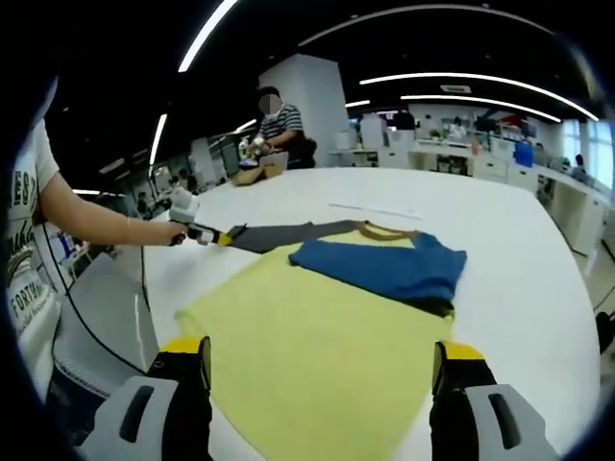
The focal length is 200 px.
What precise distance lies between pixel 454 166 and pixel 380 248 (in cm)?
478.4

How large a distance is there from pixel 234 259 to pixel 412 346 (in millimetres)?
382

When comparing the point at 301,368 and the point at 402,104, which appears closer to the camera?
the point at 301,368

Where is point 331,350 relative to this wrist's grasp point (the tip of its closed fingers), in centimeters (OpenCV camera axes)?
(0.4, 6.2, 8.1)

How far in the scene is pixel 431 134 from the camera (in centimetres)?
418.3

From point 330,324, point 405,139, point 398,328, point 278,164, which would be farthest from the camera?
point 405,139

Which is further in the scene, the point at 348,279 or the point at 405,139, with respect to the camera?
the point at 405,139

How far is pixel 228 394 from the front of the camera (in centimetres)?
16.6

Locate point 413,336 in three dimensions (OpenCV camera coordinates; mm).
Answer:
(110, 104, 199)

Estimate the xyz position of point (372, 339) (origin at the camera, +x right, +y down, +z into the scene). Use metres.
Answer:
(0.062, 0.106, 0.209)

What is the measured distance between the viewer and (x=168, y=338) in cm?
24.0

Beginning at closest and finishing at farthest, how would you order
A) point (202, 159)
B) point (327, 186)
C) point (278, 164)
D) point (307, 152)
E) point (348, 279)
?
point (348, 279)
point (327, 186)
point (278, 164)
point (307, 152)
point (202, 159)

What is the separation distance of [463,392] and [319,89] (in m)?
3.515

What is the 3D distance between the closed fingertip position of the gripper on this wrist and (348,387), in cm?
9.4

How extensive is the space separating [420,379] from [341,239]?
304 millimetres

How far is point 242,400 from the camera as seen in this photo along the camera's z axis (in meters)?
0.159

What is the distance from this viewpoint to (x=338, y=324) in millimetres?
239

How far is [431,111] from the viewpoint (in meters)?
4.004

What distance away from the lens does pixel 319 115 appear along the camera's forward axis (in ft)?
8.552

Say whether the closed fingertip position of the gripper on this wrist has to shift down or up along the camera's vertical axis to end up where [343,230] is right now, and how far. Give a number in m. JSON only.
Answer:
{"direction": "up", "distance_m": 0.088}

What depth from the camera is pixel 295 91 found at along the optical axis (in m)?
2.399

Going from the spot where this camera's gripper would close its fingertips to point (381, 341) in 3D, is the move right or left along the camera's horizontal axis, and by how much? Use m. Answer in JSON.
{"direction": "right", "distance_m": 0.060}

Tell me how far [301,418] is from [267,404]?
3.8cm

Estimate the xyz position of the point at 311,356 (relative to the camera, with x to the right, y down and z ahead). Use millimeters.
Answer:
(-6, 123, 204)

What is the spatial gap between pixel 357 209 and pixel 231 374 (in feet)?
1.598

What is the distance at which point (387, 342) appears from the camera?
0.659 ft

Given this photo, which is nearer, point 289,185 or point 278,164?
point 289,185
